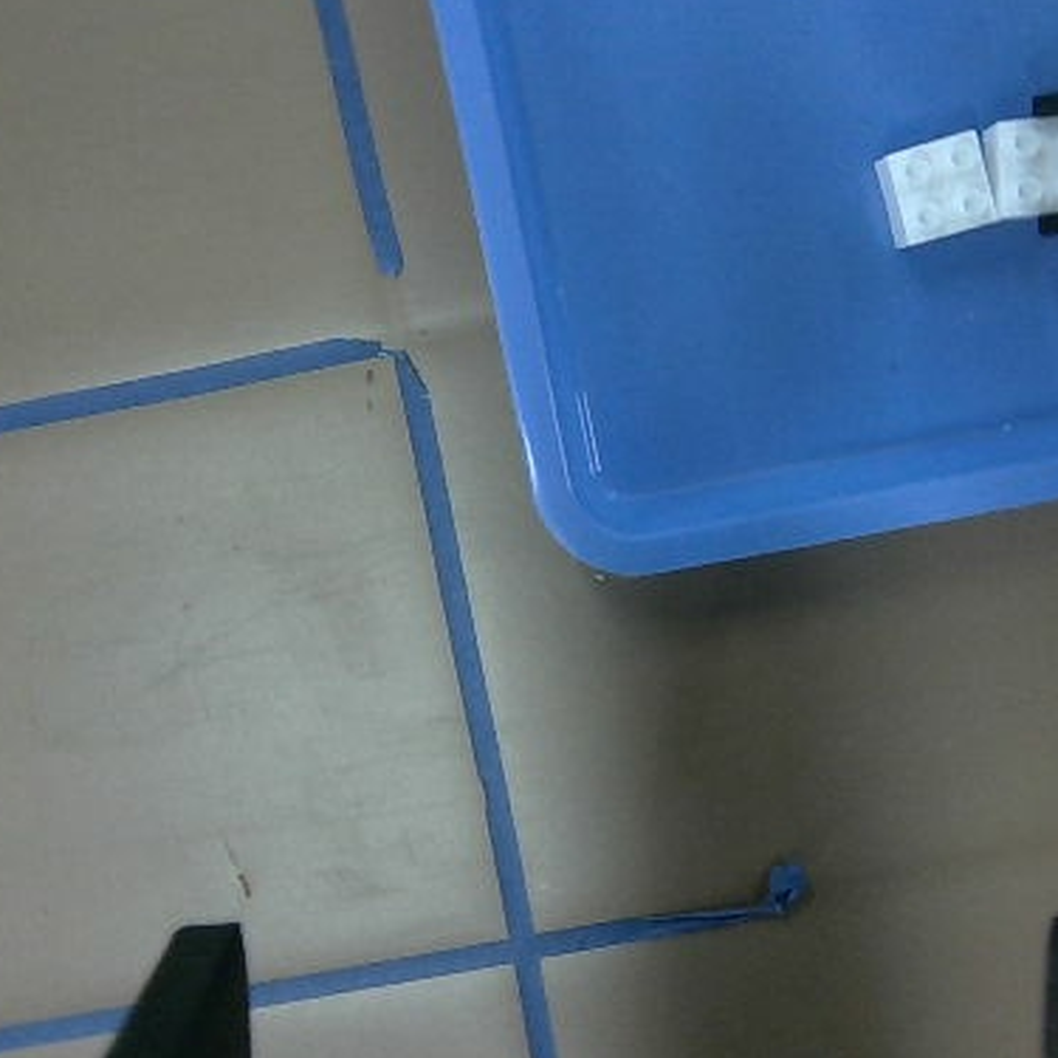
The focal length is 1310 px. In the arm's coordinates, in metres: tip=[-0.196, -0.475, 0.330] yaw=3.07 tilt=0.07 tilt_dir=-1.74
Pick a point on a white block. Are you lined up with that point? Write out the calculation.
White block: pixel (935, 184)
Spot straight below the gripper: (587, 581)
Error right in the image: about 0.122 m
Error up in the image: about 0.139 m
Image right, in the arm's axes = (cos(yaw), sin(yaw)) = (cos(3.07), sin(3.07)) = (-0.997, 0.072)
Image up, in the arm's axes = (-sin(yaw), cos(yaw)) = (-0.072, -0.997)
Move = error right * image right + error up * image up = 0.122 * (-0.997, 0.072) + 0.139 * (-0.072, -0.997) = (-0.132, -0.130) m
New position = tip + move = (-0.196, -0.475) + (-0.132, -0.130) = (-0.328, -0.605) m
Length of the move = sqrt((-0.132)^2 + (-0.130)^2) = 0.185 m
Lined up (within 0.02 m)? 0.185 >= 0.02, so no
